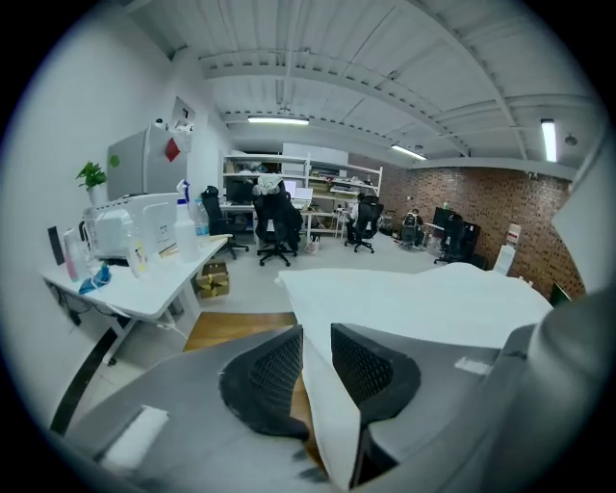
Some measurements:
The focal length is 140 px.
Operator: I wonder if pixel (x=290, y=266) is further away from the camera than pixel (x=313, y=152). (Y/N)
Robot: N
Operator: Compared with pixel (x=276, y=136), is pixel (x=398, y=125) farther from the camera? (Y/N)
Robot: N
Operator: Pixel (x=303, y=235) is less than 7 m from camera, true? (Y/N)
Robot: Y
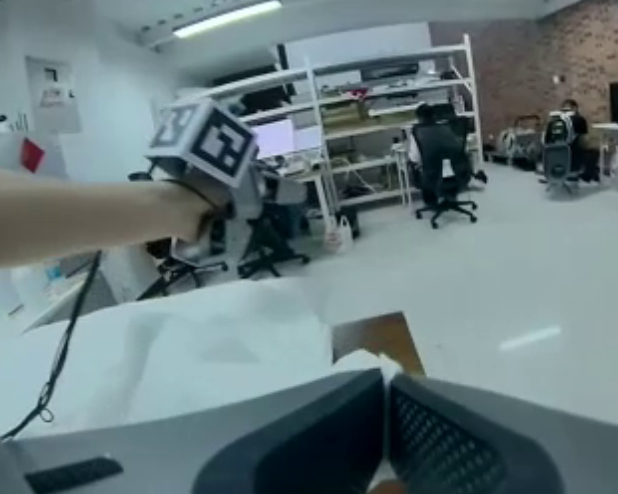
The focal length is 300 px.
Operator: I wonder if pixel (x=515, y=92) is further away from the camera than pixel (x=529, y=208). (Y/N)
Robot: Y
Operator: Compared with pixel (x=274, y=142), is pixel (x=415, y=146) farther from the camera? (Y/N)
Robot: N
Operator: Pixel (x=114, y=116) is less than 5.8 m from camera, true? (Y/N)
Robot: Y
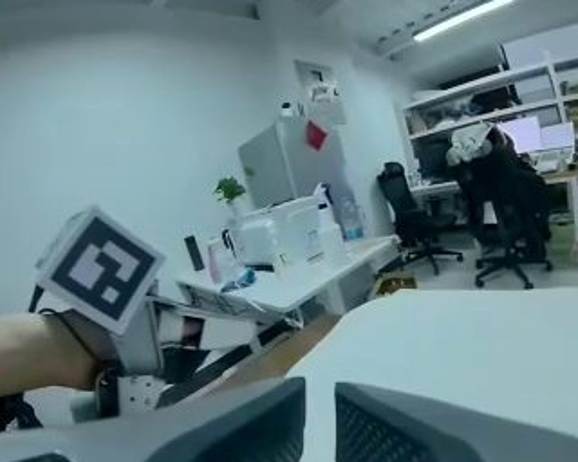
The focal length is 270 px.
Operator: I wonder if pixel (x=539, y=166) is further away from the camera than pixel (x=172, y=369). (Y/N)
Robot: Y
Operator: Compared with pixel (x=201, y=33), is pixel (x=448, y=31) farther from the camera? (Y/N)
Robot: Y
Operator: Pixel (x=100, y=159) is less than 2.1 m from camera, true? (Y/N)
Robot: Y
